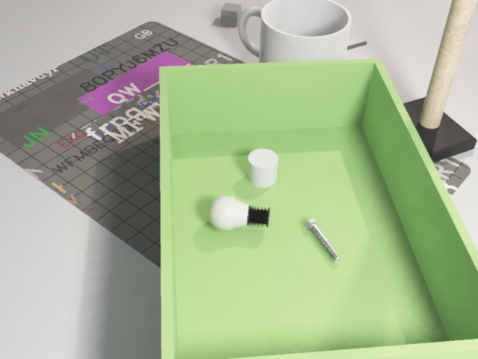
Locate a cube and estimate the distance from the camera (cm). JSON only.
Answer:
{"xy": [230, 14], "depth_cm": 73.6}

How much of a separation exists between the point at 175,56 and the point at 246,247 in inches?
11.76

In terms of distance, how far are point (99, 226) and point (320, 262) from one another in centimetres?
18.1

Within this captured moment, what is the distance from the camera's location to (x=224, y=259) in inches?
18.44

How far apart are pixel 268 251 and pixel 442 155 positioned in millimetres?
201

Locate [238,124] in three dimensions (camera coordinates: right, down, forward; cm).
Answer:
(0.0, -5.3, 58.1)

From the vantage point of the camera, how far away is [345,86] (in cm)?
56.3

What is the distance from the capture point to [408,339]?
0.42 m

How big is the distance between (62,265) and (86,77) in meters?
0.26

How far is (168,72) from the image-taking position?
1.753ft

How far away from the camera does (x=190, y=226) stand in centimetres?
49.4

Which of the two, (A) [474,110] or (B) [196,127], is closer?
(B) [196,127]

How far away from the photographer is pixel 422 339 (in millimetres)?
419

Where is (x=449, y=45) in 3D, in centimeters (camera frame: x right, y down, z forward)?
(18.0, -11.4, 51.9)

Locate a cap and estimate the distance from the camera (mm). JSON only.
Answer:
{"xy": [262, 167], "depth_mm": 514}

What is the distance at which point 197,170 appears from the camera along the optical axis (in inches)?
21.44

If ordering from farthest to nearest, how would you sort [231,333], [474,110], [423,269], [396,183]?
[474,110] > [396,183] > [423,269] > [231,333]

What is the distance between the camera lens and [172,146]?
0.57 metres

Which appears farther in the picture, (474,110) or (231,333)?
(474,110)
